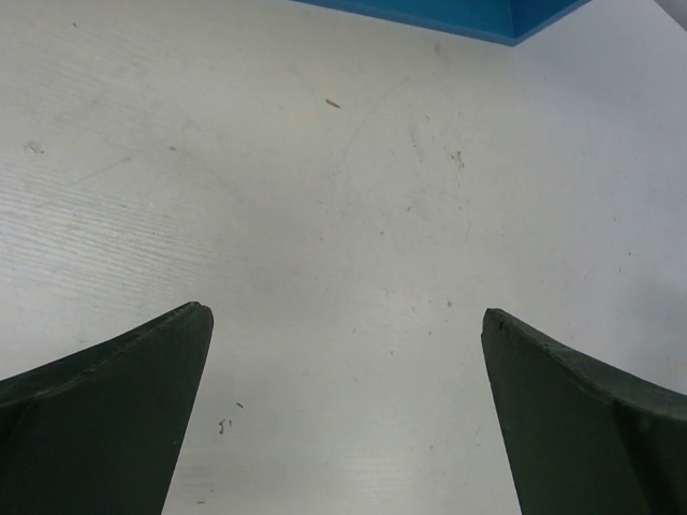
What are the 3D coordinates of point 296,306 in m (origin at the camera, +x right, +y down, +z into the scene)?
(-0.032, 0.034, 0.320)

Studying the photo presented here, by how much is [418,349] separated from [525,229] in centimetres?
17.0

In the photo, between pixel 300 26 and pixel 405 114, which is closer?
pixel 300 26

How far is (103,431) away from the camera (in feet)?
0.296

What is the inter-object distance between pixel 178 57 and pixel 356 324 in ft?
0.706

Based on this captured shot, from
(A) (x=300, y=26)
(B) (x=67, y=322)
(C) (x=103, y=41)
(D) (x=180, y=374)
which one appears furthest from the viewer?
(A) (x=300, y=26)

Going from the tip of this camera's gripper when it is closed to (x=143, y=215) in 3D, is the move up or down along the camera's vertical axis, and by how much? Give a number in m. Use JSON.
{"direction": "up", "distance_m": 0.044}

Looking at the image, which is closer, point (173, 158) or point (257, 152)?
point (173, 158)

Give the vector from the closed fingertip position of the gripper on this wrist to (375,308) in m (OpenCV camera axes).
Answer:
(0.024, 0.020, 0.201)

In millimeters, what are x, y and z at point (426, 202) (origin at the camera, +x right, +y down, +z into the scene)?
(70, -46, 384)

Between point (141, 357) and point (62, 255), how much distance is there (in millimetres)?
190

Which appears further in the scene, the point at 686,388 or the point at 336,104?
the point at 686,388

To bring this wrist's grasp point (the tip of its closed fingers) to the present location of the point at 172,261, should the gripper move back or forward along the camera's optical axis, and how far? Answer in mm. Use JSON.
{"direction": "forward", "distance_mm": 136}

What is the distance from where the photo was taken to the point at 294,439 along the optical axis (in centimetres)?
31.0

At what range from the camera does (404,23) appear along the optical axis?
390 millimetres

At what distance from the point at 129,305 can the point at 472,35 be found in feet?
1.216

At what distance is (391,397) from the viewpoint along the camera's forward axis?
1.145ft

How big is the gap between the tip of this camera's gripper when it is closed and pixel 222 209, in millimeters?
179

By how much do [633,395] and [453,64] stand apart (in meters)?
0.393

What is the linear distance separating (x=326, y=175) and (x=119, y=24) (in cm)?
15.8

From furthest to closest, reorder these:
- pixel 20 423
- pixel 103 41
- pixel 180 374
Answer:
pixel 103 41 > pixel 180 374 > pixel 20 423

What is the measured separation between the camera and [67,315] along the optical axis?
0.257 meters

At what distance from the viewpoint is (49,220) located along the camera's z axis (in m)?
0.257

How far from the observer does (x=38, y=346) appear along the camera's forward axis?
0.249 metres

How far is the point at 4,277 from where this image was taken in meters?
0.245

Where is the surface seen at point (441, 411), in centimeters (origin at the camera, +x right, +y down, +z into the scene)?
(8.0, 12.4, 37.0)

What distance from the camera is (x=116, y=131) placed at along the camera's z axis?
278 mm
